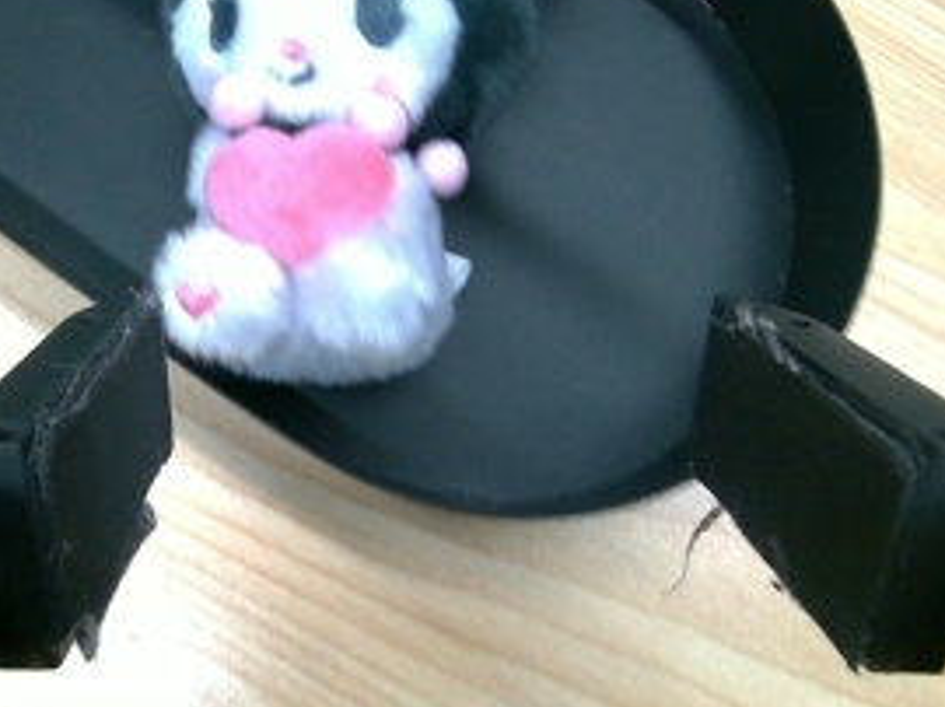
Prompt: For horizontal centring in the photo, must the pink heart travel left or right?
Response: right

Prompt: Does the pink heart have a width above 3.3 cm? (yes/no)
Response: no

